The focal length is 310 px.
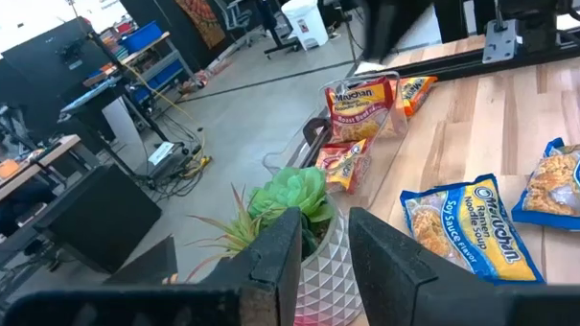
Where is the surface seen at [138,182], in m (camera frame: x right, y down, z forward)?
(-1.536, 0.200, 3.173)

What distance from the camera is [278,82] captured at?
385.9cm

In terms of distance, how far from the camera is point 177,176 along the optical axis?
3121 mm

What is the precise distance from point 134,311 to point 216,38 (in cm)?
625.9

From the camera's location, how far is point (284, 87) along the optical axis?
3.656m

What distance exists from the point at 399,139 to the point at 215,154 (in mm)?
2728

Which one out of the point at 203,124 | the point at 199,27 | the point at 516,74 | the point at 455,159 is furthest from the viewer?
the point at 199,27

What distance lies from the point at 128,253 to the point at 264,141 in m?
1.418

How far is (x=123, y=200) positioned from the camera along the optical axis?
240.3cm

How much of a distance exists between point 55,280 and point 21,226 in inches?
26.43

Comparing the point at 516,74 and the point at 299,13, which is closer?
the point at 516,74

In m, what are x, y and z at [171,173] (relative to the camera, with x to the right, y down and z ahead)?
(-1.216, 0.104, 3.204)

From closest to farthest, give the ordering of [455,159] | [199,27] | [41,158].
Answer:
1. [455,159]
2. [41,158]
3. [199,27]

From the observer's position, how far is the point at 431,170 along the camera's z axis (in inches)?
18.54

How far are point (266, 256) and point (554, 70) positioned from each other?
2.148ft

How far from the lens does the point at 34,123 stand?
8.783ft

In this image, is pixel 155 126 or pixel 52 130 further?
pixel 155 126

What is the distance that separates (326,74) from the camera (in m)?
3.372

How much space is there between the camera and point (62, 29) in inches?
108.64

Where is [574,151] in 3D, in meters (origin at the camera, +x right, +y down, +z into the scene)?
(0.329, -0.013, 0.347)

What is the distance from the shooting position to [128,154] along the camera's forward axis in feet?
11.057

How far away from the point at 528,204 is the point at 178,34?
225.15 inches

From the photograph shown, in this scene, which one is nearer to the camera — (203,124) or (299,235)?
(299,235)
